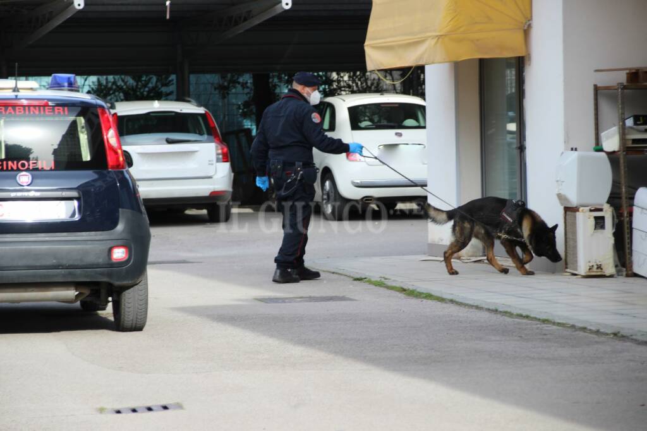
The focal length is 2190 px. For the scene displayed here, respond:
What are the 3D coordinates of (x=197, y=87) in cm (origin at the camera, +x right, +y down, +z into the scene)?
(-301, -306, 5228)

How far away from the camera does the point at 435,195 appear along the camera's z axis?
22984 millimetres

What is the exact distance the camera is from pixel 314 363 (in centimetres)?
1232

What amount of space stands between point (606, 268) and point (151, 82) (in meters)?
32.4

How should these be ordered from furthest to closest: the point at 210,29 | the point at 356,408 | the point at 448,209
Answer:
the point at 210,29 > the point at 448,209 > the point at 356,408

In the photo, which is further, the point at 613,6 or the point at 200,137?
the point at 200,137

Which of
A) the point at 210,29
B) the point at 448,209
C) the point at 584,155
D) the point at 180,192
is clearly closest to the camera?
the point at 584,155

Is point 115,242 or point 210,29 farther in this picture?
point 210,29

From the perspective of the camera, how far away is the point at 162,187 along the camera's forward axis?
104 feet

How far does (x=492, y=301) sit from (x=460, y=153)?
6.84m

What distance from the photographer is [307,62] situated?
51219 mm

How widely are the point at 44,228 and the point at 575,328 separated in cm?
351

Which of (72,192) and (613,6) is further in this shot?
(613,6)

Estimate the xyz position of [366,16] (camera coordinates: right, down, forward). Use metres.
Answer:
(0.95, -4.43, 48.72)

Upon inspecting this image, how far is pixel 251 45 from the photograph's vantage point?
50.0 metres

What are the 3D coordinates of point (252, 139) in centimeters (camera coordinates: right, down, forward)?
(-157, -167, 4831)

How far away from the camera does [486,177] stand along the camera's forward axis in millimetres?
23812

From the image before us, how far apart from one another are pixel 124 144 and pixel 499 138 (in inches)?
370

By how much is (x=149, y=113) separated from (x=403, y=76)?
788 inches

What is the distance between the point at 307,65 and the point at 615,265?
31938mm

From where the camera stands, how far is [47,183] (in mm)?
13789

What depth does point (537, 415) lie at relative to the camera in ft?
32.1

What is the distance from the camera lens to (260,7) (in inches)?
1601
